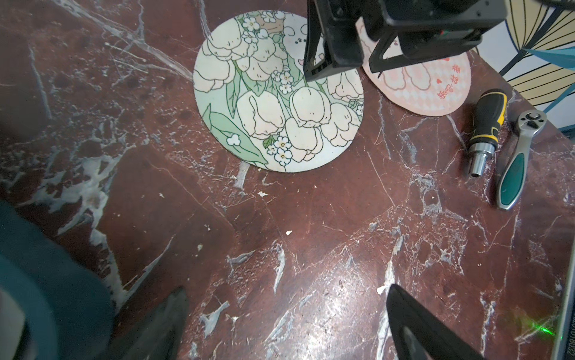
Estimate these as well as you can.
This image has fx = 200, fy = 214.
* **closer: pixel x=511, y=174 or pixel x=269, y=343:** pixel x=269, y=343
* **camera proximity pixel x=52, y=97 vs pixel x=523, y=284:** pixel x=52, y=97
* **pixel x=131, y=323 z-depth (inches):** 6
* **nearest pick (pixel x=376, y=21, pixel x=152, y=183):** pixel x=376, y=21
